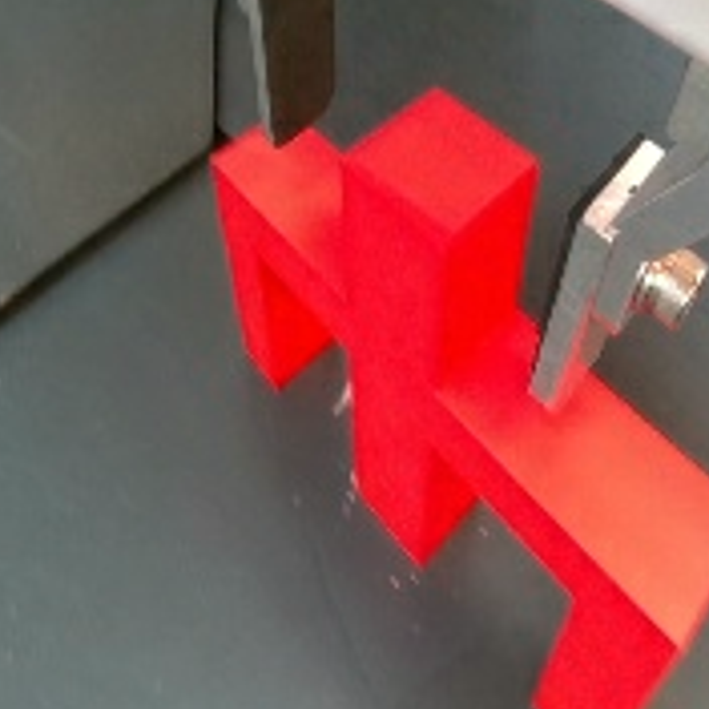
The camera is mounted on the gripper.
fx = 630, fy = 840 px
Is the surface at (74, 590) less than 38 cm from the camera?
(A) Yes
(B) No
(A)

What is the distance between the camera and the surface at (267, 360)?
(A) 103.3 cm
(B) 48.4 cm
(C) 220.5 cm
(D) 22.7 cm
(D)

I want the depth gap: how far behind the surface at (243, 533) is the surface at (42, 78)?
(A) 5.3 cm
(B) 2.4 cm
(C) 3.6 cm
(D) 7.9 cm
(A)

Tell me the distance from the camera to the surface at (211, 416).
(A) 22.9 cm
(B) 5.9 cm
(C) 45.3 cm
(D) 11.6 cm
(A)

